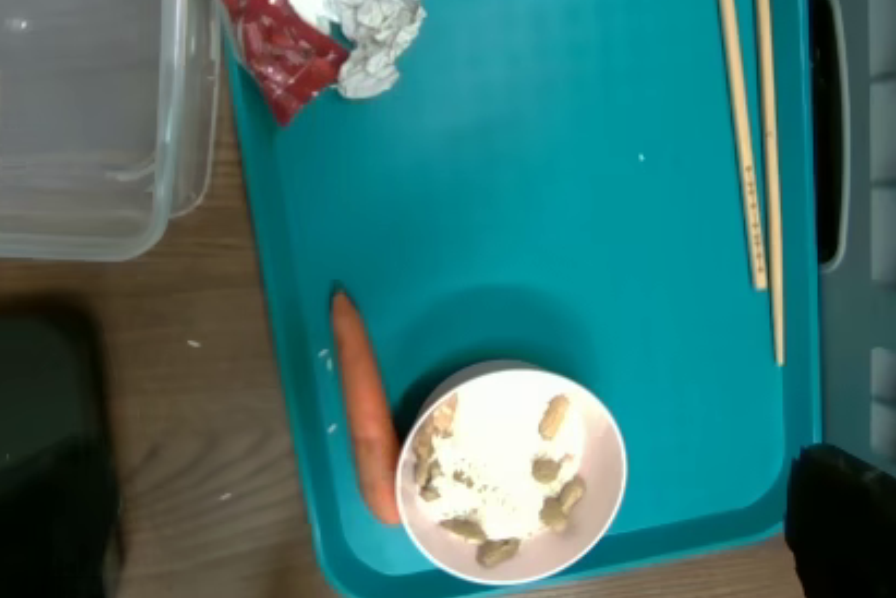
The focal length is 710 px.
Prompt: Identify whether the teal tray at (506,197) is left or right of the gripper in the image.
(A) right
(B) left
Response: (A)

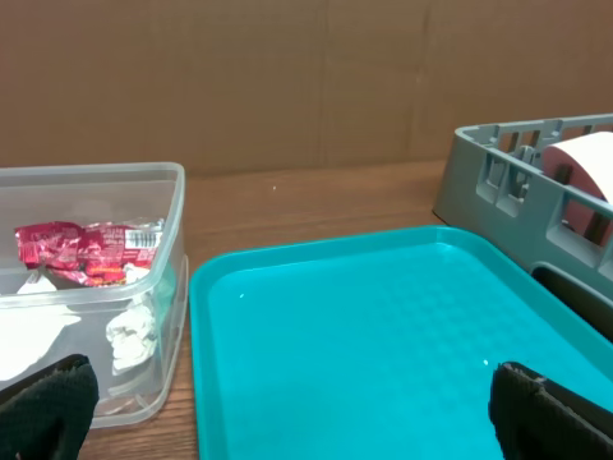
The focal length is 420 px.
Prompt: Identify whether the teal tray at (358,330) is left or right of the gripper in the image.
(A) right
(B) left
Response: (A)

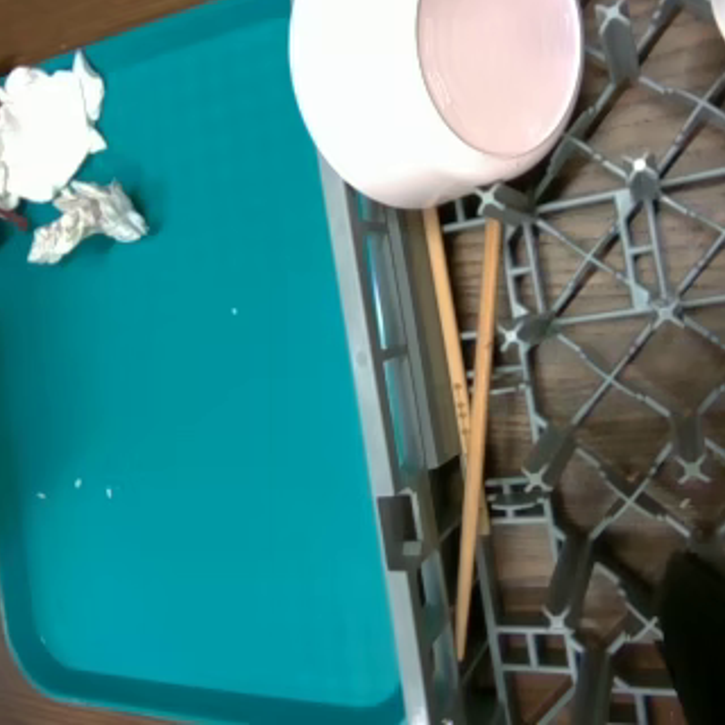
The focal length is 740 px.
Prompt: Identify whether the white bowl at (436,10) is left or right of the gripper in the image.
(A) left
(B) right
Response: (B)

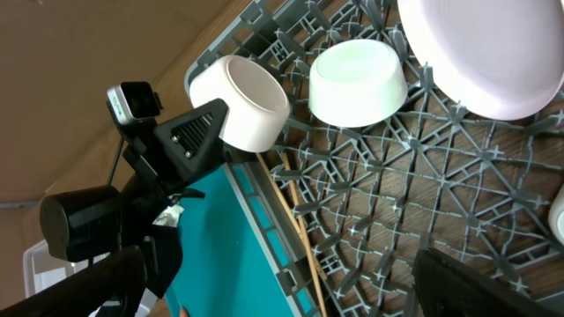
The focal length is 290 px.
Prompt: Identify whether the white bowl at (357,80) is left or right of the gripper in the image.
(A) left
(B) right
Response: (B)

